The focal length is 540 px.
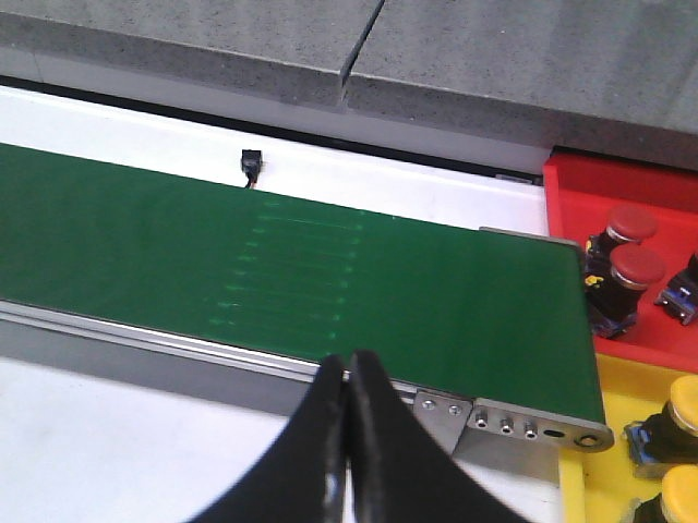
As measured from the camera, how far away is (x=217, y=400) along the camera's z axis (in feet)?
1.247

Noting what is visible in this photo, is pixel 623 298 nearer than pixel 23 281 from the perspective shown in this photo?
No

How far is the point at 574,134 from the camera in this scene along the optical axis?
526mm

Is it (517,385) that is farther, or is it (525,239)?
(525,239)

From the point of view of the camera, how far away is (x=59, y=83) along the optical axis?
0.638m

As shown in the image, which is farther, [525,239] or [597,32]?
[597,32]

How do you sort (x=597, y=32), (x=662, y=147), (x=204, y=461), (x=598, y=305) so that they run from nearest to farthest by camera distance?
1. (x=204, y=461)
2. (x=598, y=305)
3. (x=662, y=147)
4. (x=597, y=32)

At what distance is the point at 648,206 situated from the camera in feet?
1.846

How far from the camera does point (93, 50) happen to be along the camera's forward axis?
57.9 centimetres

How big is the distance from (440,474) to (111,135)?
1.986ft

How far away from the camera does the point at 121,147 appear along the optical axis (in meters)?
0.577

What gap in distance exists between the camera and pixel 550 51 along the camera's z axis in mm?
603

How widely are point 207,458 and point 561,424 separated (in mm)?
221

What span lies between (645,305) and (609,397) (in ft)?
0.354

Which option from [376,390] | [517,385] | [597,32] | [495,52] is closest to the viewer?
[376,390]

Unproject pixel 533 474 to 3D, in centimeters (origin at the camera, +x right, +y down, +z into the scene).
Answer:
(12.4, 14.9, 35.8)

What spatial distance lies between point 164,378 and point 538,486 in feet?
0.851

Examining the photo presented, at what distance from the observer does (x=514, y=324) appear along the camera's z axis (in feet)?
1.172

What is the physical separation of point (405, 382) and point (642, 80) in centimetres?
45.1

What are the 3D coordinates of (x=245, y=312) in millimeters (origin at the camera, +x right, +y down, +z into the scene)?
(-65, 41, 349)

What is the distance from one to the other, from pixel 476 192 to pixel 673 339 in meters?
0.224

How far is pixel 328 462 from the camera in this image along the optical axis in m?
0.074

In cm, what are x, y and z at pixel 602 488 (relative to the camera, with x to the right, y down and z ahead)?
(16.7, 15.6, 35.2)
